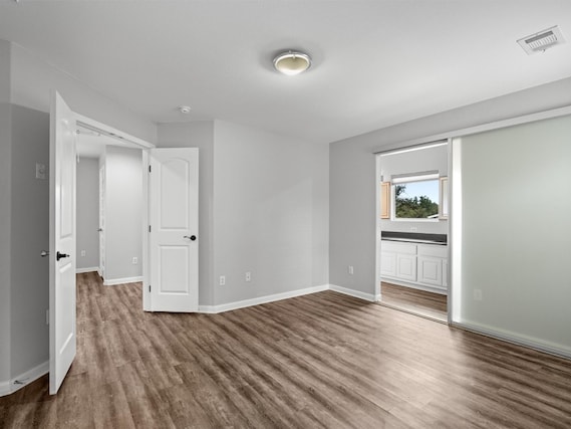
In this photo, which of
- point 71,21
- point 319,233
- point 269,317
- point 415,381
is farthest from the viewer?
point 319,233

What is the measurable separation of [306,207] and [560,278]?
3.14m

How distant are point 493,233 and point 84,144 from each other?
6622mm

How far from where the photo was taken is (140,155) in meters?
5.56

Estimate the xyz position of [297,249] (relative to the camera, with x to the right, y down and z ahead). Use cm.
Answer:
(19, 58, 478)

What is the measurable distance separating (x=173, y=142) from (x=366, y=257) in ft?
11.0

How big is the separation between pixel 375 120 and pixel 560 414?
10.8ft

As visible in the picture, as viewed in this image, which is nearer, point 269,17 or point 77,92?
point 269,17

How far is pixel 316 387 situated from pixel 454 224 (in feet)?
8.37

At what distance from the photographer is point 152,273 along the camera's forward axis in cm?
379

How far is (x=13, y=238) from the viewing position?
208 centimetres

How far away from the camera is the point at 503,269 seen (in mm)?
3239

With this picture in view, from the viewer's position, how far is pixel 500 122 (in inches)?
124

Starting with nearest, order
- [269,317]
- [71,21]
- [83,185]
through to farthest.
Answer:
[71,21], [269,317], [83,185]

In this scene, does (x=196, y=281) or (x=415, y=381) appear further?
(x=196, y=281)

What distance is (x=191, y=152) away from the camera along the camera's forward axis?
3794 mm

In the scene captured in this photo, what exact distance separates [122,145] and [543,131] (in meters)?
6.15

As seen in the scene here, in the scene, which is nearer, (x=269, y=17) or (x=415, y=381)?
(x=269, y=17)

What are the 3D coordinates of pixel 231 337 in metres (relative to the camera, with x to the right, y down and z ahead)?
(-0.59, 1.33, 3.09)

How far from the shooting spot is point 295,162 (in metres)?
4.79

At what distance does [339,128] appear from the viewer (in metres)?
4.28

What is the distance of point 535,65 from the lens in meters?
2.56

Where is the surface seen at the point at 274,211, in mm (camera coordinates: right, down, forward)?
(-182, -46, 4504)
